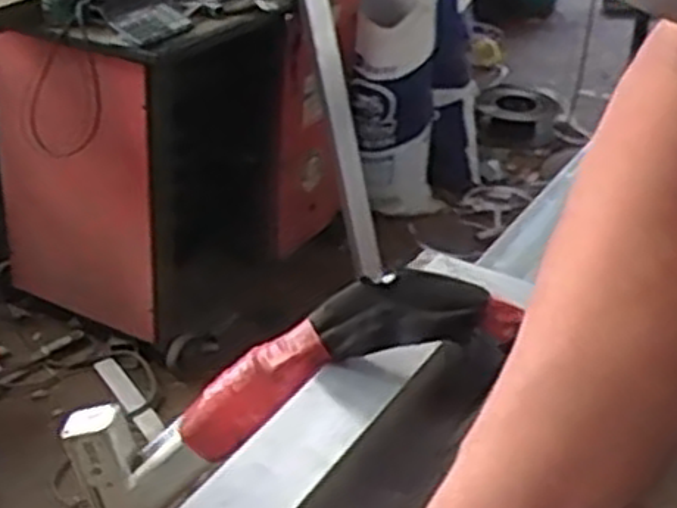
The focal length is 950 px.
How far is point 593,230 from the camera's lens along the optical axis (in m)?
0.377

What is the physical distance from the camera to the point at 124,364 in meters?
2.070

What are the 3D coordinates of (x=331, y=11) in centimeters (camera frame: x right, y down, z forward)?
(-1.6, -58.1, 226.5)

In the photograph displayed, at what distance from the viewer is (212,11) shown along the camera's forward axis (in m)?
1.825

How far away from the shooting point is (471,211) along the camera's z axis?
9.420 feet

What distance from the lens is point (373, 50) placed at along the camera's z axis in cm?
237.7

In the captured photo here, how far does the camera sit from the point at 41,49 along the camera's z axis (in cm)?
165.3

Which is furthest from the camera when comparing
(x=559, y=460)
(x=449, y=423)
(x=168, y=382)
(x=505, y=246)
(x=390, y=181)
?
(x=390, y=181)

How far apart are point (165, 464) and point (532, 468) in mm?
369

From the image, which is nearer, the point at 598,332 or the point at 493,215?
the point at 598,332

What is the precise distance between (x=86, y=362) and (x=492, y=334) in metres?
1.579

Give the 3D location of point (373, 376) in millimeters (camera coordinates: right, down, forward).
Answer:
(21, 77, 617)

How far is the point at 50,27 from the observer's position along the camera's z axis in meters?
1.664

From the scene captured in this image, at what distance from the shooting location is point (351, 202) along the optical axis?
101.10 inches

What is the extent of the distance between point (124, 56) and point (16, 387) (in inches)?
30.38

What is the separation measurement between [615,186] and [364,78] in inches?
81.01

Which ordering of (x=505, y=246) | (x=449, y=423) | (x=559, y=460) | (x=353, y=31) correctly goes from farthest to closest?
1. (x=353, y=31)
2. (x=505, y=246)
3. (x=449, y=423)
4. (x=559, y=460)

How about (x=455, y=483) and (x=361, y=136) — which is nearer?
(x=455, y=483)

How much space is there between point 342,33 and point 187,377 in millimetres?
911

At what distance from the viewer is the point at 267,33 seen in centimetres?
200.7

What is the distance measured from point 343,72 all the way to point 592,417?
2043 mm

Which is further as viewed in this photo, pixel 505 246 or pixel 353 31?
pixel 353 31

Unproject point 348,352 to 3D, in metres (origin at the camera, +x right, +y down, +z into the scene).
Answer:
(0.005, 0.063, 0.615)
